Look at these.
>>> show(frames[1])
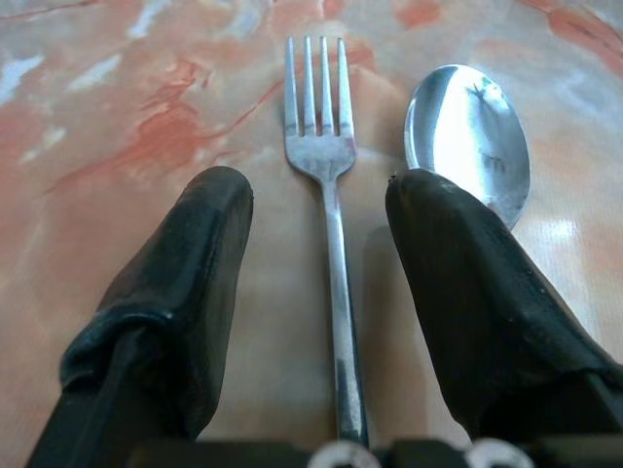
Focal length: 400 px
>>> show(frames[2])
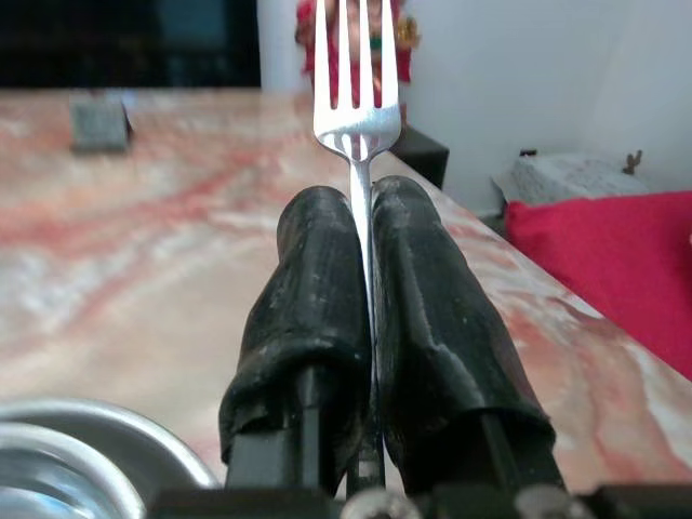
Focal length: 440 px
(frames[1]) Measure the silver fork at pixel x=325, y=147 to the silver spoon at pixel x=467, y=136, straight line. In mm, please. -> around 45 millimetres
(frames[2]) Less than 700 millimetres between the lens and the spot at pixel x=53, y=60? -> no
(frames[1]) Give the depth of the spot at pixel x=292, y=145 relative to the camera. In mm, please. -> around 131 millimetres
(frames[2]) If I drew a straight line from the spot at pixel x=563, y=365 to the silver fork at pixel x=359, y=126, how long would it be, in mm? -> around 234 millimetres
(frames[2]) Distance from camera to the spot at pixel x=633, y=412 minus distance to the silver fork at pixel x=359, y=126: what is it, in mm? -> around 130 millimetres
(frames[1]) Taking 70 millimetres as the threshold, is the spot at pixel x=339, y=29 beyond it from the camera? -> yes
